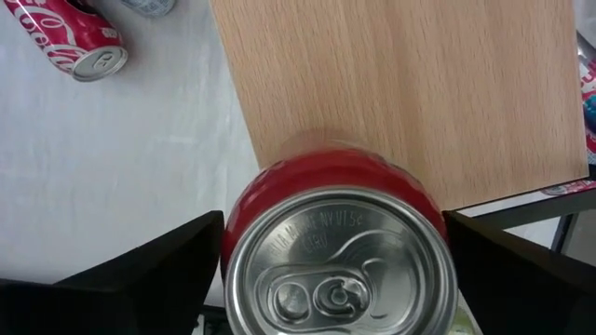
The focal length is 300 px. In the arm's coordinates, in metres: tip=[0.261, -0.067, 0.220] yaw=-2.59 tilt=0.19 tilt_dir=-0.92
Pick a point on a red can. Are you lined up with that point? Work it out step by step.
Red can: pixel (340, 251)
Where the gripper would land: (328, 222)
Gap right in the picture ≈ 0.000 m
Gap up in the picture ≈ 0.004 m
Picture right, in the arm's axes = (cos(yaw), sin(yaw)) = (cos(-2.59), sin(-2.59)) = (-0.852, -0.524)
Picture up, in the arm's axes = (-sin(yaw), cos(yaw)) = (0.524, -0.852)
Move = gap right × picture right + gap up × picture up = 0.000 × (-0.852, -0.524) + 0.004 × (0.524, -0.852) = (0.002, -0.003) m
Target = tip + move = (0.261, -0.067) + (0.002, -0.003) = (0.263, -0.070) m
Length of the move = √(0.002² + (-0.003)²) = 0.004 m
Lined up (within 0.02 m)? 0.004 < 0.02, so yes
